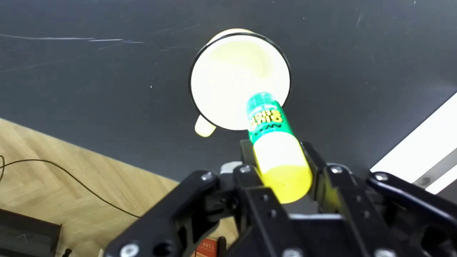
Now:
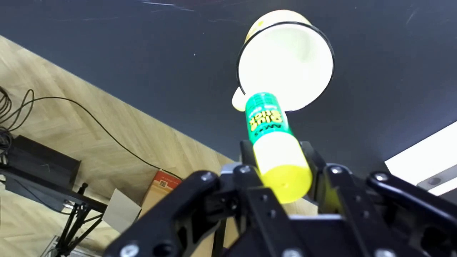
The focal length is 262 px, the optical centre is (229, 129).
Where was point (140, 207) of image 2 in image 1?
out of view
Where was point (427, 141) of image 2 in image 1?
[407, 142]
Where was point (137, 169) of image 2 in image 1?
[124, 224]
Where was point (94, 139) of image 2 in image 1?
[73, 198]
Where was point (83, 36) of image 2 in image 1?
[29, 84]
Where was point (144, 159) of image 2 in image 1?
[129, 211]
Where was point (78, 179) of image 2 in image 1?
[60, 245]
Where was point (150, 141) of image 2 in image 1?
[134, 191]
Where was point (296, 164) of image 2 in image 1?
moved
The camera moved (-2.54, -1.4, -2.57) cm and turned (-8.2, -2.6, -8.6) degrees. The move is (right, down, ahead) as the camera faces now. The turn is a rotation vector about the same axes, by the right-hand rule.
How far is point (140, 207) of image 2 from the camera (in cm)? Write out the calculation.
Match in image 1: out of view, so can't triangulate
Estimated depth ≈ 134.9 cm
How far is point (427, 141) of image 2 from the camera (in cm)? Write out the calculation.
Match in image 1: (407, 142)
Lens distortion: small
Without the rotation = (407, 142) rotated by (8.2, 2.6, 8.6) degrees = (423, 133)
Disparity in y = 133 - 141 = -8 px, too small to triangulate
Estimated depth ≈ 38.8 cm
